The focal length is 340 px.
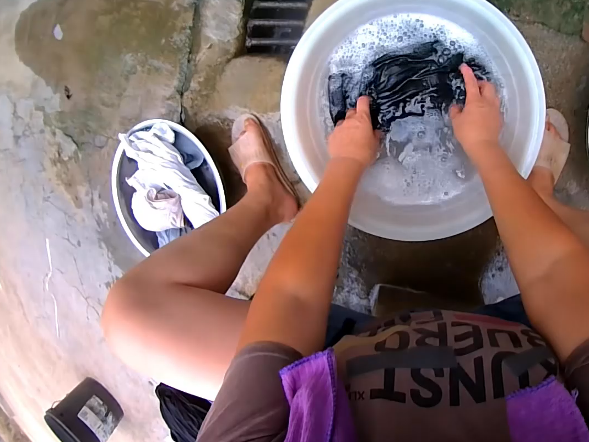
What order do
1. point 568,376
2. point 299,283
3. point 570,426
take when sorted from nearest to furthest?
point 570,426 → point 568,376 → point 299,283

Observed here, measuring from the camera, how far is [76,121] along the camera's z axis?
956 mm

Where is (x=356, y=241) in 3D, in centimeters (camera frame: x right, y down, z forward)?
(13.5, 4.5, 73.3)

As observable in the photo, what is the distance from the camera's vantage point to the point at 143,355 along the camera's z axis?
0.35 m

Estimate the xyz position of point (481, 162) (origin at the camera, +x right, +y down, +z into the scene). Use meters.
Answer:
(0.242, -0.075, 0.393)

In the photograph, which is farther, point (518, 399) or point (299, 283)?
point (299, 283)

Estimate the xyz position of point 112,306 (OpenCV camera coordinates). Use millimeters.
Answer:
(-225, 102, 359)

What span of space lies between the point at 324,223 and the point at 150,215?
51.7 centimetres

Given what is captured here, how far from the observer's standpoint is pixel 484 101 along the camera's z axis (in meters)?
0.44

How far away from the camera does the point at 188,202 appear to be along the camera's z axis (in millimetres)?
745

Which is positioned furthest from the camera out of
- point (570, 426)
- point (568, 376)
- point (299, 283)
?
point (299, 283)

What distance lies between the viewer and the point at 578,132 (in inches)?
19.14

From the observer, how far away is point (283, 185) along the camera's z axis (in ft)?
2.36

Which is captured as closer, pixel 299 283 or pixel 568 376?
pixel 568 376

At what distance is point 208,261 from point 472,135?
41.9cm

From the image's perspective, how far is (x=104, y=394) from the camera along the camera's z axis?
4.342 feet

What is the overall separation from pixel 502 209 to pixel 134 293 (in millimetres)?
451

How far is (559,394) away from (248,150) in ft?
2.22

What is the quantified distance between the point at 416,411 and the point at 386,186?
0.41 m

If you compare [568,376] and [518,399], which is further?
[568,376]

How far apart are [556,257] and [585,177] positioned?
429 mm

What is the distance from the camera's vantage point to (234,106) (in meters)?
0.76

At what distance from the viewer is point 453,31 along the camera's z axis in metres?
0.44
